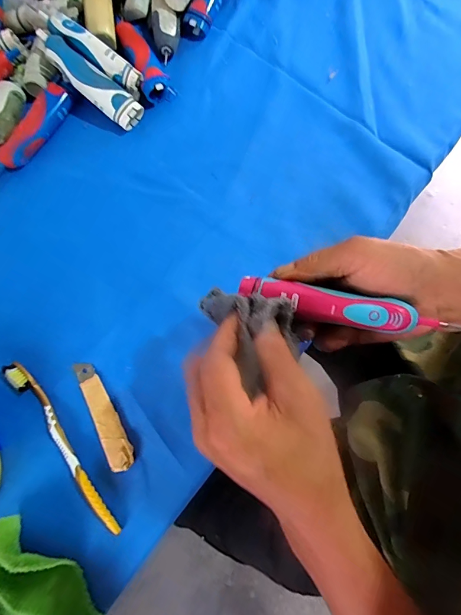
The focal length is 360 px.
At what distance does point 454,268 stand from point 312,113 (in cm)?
26.6

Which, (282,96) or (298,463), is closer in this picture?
(298,463)

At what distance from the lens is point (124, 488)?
32.5 cm

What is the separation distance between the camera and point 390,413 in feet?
1.153

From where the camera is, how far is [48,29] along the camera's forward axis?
418 millimetres

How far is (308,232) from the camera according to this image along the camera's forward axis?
0.379m

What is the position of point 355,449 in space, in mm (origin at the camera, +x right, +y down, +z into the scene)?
(126, 144, 363)

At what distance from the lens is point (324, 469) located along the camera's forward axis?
0.206m

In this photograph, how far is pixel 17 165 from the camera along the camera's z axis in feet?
1.377

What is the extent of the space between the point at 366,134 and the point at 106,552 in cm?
49.7

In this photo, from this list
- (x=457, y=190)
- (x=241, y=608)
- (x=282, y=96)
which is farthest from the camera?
(x=457, y=190)

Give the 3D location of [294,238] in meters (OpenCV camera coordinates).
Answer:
(0.067, -0.073, 0.378)

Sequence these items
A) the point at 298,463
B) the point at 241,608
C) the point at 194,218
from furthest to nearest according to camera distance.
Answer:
the point at 241,608 > the point at 194,218 > the point at 298,463

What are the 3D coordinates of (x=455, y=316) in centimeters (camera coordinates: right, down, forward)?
(17.0, 0.7, 27.1)

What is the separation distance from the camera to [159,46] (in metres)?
0.442

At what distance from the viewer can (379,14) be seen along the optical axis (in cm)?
45.3

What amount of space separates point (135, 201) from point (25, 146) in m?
0.153

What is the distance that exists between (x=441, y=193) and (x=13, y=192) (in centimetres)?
110.4

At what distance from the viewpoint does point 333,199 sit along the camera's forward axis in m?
0.390

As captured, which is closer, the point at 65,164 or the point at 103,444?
the point at 103,444

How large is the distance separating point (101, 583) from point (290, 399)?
24.9 centimetres

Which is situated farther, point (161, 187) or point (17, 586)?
point (161, 187)

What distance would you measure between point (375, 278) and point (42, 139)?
1.336 feet
